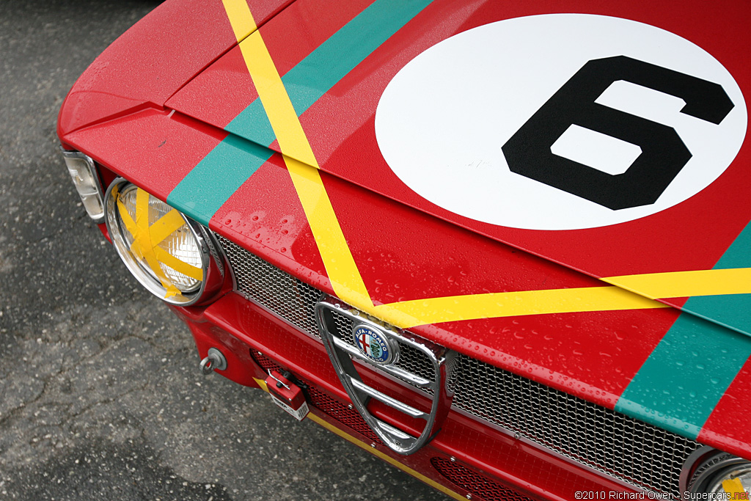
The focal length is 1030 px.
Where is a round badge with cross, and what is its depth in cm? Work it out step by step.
Pixel: (374, 344)
Opposite edges: (353, 328), (394, 361)
Size in pixels = √((394 - 353)² + (361 - 328)²) = 53 px
Physical size ≈ 5.9 cm
Depth = focal length × physical size / size in pixels = 1030 × 5.9 / 53 = 114.7 cm
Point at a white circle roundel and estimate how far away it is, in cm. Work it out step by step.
Pixel: (562, 122)
Opposite edges: (375, 128), (745, 116)
Size in pixels = √((745 - 375)² + (128 - 116)²) = 370 px
Physical size ≈ 43.4 cm
Depth = focal length × physical size / size in pixels = 1030 × 43.4 / 370 = 120.8 cm
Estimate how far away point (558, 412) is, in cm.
113.4
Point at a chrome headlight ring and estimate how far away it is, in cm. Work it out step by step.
Pixel: (155, 256)
Opposite edges: (107, 190), (211, 295)
Size in pixels = √((211 - 107)² + (295 - 190)²) = 148 px
Physical size ≈ 19.3 cm
Depth = focal length × physical size / size in pixels = 1030 × 19.3 / 148 = 134.3 cm
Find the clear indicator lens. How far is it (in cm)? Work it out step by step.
Pixel: (85, 183)
Opposite edges: (72, 152), (100, 218)
Size in pixels = √((100 - 72)² + (218 - 152)²) = 72 px
Physical size ≈ 10.0 cm
Depth = focal length × physical size / size in pixels = 1030 × 10.0 / 72 = 143.1 cm
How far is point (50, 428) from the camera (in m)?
1.671
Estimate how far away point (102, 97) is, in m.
1.344
